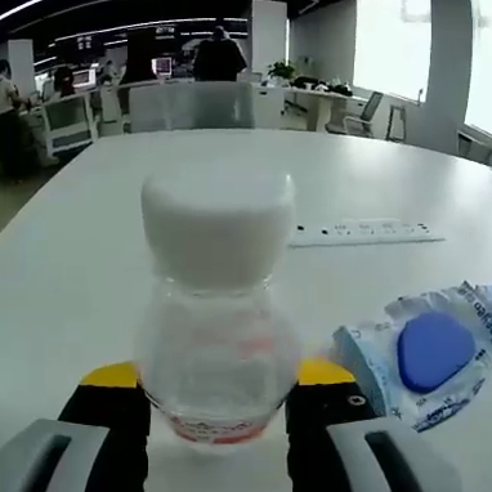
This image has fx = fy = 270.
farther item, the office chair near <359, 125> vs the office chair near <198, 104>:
the office chair near <359, 125>
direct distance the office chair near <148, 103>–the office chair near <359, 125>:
2430 mm
